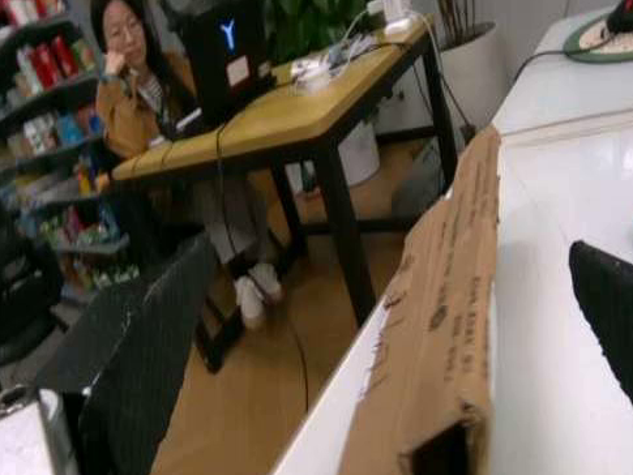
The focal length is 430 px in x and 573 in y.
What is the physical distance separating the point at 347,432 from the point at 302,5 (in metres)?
2.255

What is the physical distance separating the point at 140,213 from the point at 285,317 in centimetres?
68.0

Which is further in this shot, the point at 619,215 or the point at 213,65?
the point at 213,65

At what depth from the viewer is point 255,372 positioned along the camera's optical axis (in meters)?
1.700

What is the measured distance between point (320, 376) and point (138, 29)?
3.890 ft

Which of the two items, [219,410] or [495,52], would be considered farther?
[495,52]

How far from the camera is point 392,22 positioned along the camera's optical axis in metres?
1.397

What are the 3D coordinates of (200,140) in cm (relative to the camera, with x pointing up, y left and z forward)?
(22.8, 36.0, 135.1)

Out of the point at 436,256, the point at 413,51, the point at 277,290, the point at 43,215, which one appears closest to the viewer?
the point at 436,256

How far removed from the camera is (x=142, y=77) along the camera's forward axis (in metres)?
1.679

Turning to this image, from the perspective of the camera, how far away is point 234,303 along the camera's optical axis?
1911 mm

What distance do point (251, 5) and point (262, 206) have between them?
2.123 feet

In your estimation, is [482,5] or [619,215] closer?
[619,215]

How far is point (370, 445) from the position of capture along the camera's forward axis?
21.5 cm

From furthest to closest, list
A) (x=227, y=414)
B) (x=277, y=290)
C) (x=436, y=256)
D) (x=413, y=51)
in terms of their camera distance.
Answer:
(x=277, y=290), (x=227, y=414), (x=413, y=51), (x=436, y=256)

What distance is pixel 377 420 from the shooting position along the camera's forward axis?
0.223m

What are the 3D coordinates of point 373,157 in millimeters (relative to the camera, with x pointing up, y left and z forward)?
(381, -368, 2663)

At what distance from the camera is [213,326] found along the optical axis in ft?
6.166

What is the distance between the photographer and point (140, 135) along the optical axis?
1.594 meters

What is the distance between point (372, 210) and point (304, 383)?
38.57 inches

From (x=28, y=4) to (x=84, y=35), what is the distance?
0.837 feet

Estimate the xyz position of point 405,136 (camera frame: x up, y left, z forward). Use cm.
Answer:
(50.5, -59.6, 278.9)

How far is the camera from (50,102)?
7.661 feet
